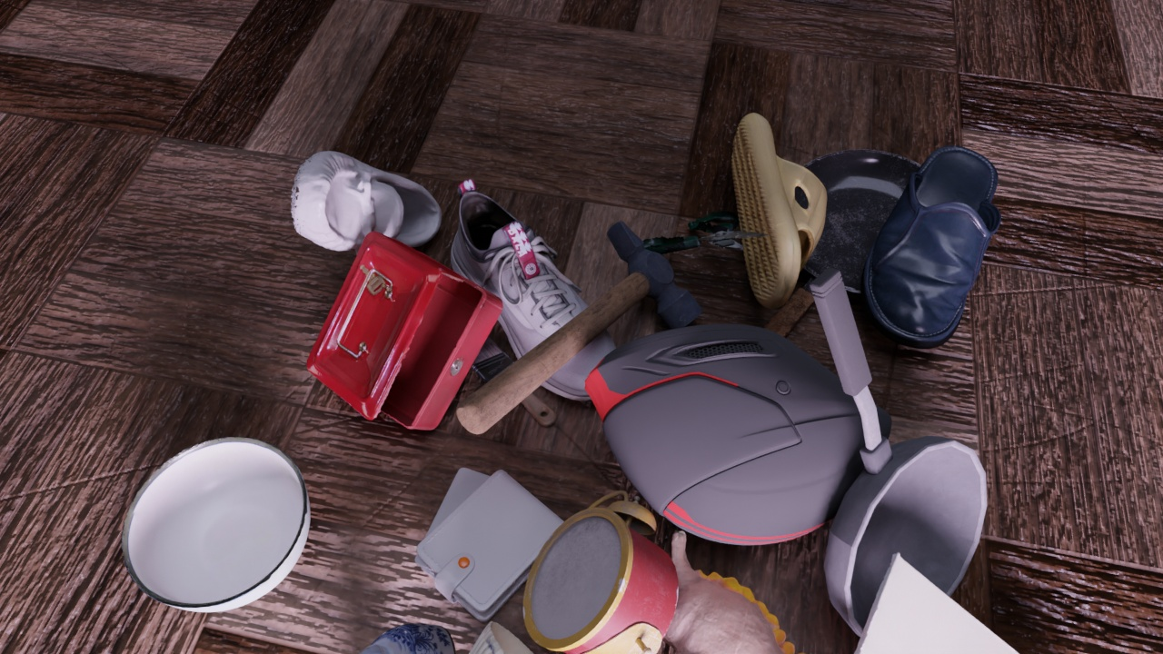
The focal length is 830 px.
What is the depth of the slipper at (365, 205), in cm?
85.5
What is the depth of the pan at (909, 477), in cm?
64.4
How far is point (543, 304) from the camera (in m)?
0.802
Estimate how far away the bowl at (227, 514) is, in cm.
73.5
